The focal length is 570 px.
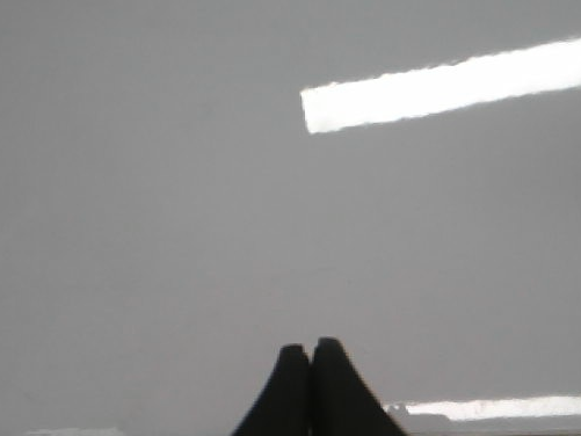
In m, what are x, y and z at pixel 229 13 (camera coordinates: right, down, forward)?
(-0.040, -0.135, 0.381)

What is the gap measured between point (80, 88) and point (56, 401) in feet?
0.66

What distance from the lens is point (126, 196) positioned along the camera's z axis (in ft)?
1.18

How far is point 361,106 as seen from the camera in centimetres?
34.1

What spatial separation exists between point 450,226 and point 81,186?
0.23 meters

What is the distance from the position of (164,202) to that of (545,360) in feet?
0.76

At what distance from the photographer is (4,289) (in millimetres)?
360

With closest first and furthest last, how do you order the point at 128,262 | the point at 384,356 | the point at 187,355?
the point at 384,356
the point at 187,355
the point at 128,262

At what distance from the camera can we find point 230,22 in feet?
1.24

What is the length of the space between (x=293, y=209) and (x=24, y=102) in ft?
0.69

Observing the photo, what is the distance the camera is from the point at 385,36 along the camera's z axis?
13.78 inches

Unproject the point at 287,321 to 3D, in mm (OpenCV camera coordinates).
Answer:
(-2, 57, 312)

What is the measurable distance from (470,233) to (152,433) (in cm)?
20.3

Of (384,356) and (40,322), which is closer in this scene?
(384,356)

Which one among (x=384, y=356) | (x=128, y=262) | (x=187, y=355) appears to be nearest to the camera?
(x=384, y=356)

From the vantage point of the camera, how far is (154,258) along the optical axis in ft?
1.13

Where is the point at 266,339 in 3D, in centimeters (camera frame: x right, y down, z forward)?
(-1.3, 6.7, 31.2)

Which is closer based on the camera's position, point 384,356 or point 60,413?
point 384,356

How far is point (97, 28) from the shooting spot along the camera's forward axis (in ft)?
1.32

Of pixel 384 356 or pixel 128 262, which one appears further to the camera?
pixel 128 262

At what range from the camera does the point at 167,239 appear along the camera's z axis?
345mm

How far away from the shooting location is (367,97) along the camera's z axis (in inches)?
13.47

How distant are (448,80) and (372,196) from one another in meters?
0.08
